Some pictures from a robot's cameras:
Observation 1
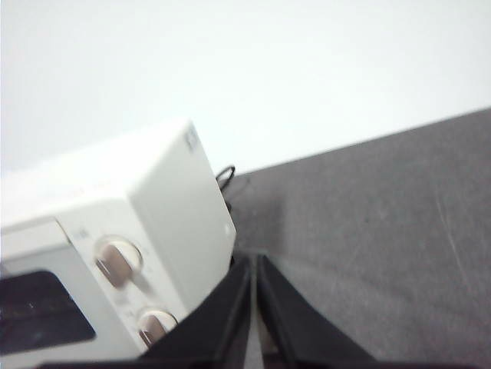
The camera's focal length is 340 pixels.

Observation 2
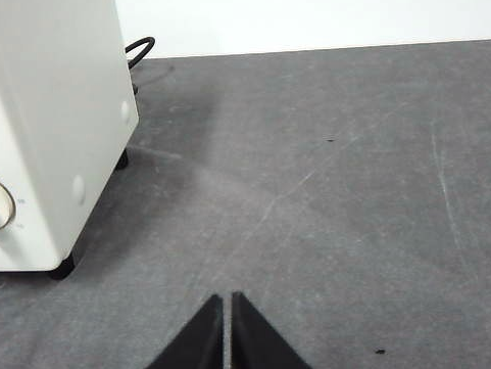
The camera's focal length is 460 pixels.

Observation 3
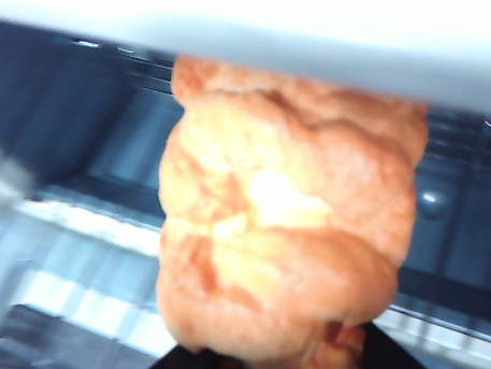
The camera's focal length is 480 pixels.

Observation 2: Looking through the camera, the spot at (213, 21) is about 26.2 inches away.
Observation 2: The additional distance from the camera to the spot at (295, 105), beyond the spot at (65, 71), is 9.8 inches.
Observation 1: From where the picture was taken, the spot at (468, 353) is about 11.1 inches away.
